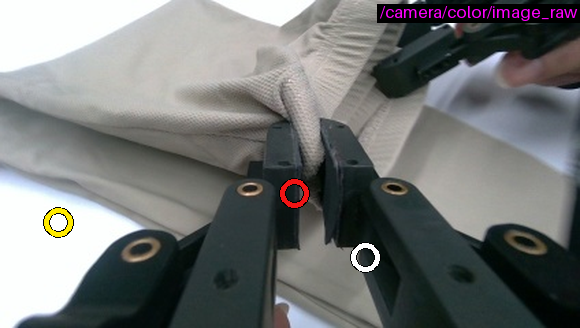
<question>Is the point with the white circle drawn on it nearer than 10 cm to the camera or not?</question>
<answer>Yes</answer>
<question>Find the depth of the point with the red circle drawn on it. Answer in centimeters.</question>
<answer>8.2 cm</answer>
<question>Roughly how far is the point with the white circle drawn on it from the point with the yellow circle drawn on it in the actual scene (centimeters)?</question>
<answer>15.3 cm</answer>
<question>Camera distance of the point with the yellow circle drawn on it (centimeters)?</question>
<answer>14.8 cm</answer>
